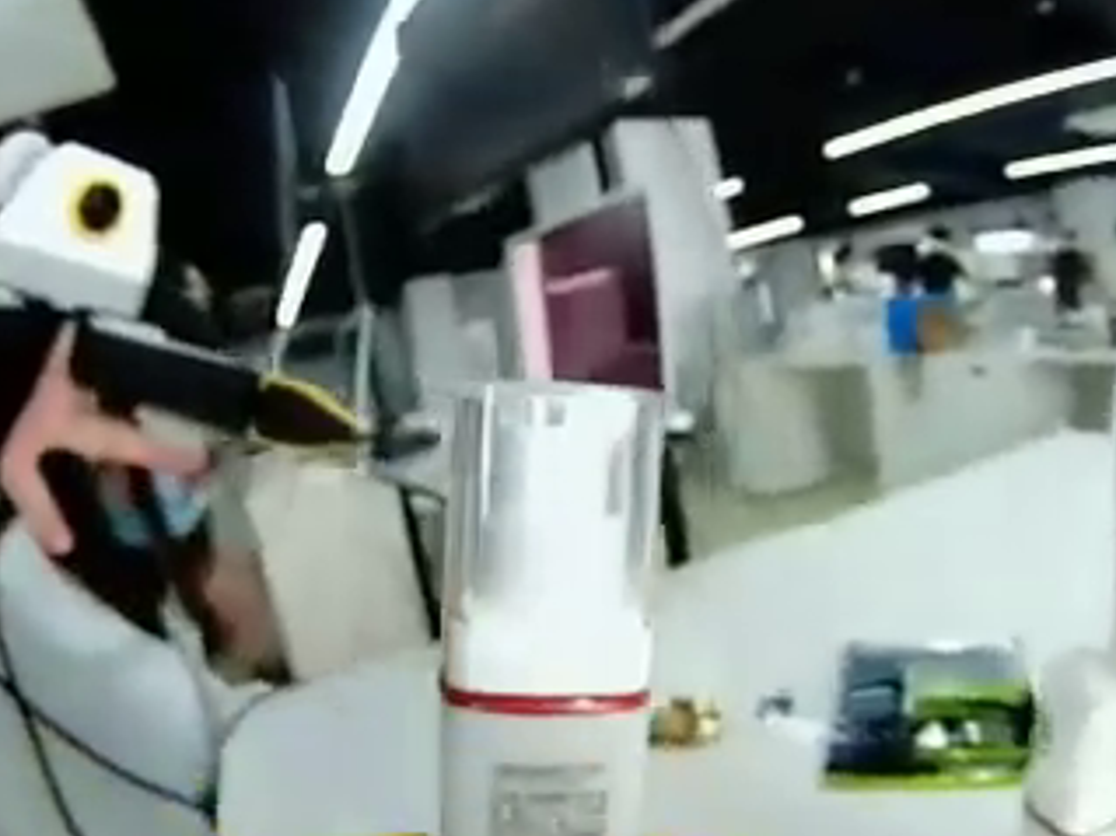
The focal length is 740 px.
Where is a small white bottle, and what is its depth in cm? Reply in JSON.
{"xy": [554, 484], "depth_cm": 8.9}
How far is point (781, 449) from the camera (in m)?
3.729
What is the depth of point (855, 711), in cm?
37.2
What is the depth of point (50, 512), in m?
0.265
